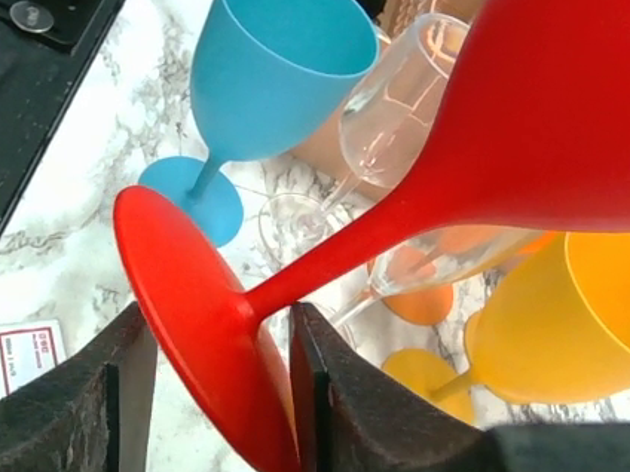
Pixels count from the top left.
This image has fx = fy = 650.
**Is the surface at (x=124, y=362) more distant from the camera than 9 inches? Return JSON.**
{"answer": false}

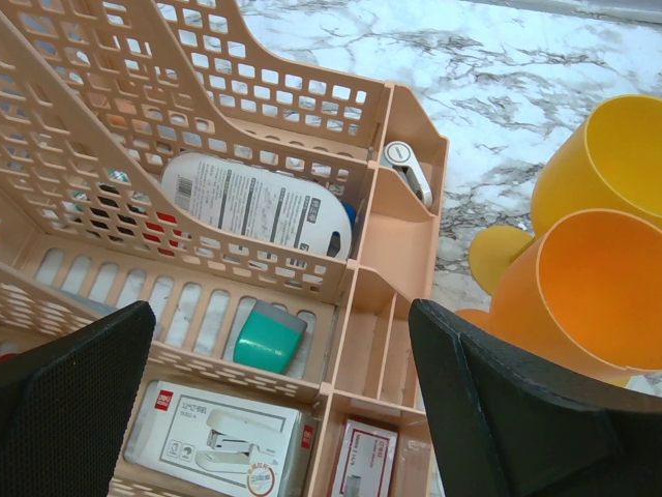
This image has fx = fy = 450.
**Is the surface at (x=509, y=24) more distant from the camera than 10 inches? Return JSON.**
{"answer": true}

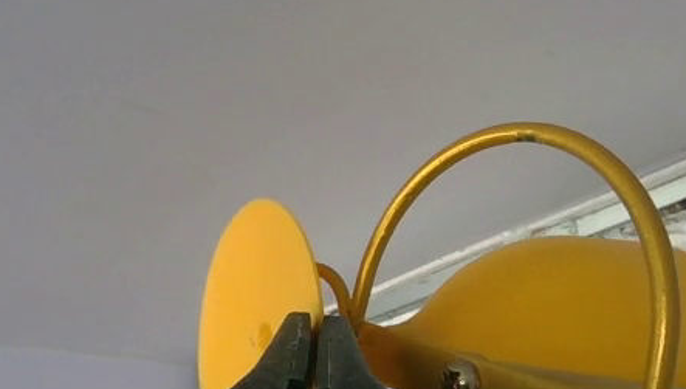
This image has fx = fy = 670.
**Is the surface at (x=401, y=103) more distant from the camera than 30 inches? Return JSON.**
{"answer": false}

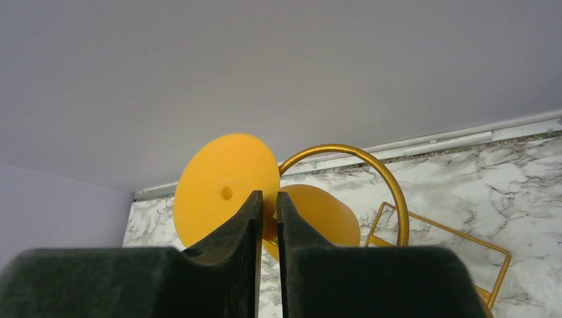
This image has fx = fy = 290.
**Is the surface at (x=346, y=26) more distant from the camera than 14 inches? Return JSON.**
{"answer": false}

